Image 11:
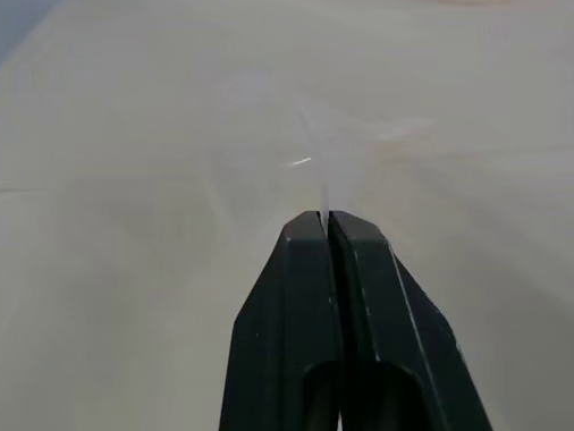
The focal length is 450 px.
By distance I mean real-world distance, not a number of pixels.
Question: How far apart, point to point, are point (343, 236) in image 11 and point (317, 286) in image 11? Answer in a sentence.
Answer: They're about 14 mm apart.

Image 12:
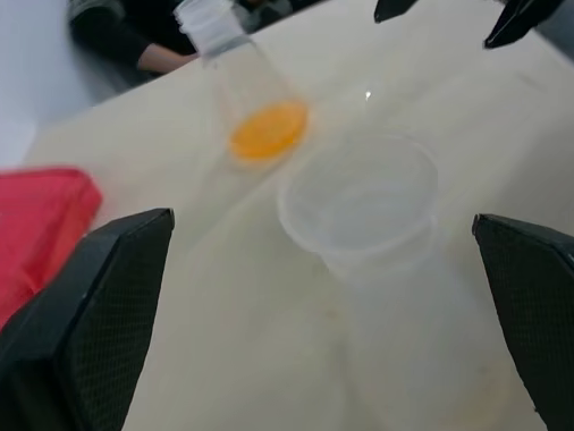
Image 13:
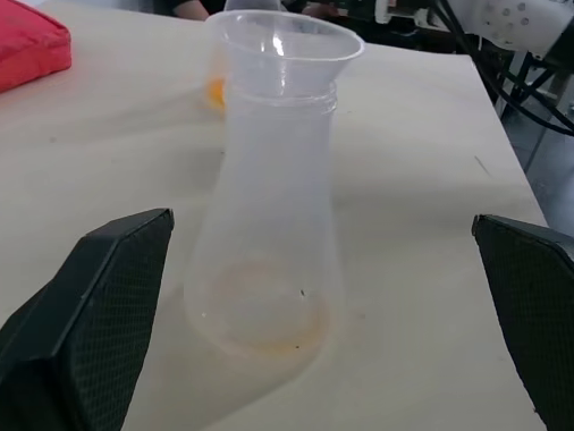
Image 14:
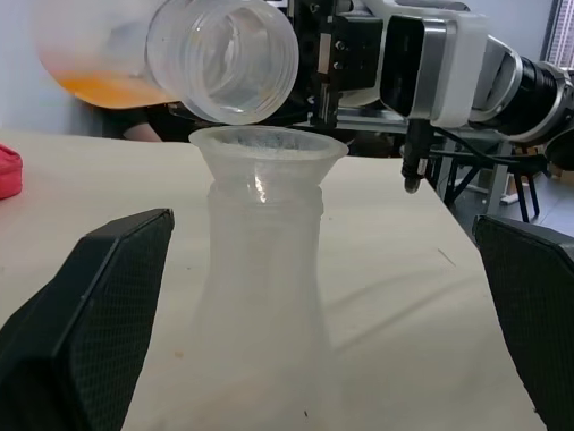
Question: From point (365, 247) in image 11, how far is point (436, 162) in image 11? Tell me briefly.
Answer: Straight line: 160 mm.

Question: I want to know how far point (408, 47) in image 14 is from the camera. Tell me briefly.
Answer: Roughly 215 mm from the viewpoint.

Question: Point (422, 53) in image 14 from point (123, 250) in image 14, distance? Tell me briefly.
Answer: Just about 185 mm.

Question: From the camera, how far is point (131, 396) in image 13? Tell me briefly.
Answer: Somewhere near 78 mm.

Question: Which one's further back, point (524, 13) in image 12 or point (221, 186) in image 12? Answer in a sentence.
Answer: My answer is point (221, 186) in image 12.

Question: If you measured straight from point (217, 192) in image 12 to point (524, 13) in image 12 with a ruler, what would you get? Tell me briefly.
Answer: Looks like 316 mm.

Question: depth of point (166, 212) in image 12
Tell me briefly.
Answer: Maybe 99 mm.

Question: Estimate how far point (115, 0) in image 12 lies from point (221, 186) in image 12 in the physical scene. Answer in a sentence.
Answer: The distance is about 815 mm.

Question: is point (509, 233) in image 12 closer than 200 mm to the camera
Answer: yep

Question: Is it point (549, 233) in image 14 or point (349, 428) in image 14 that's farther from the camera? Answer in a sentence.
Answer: Point (349, 428) in image 14 lies farther out.

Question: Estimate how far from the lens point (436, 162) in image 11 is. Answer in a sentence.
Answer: I'd say 218 mm.

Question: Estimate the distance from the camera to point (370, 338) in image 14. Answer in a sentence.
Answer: I'd estimate 303 mm.

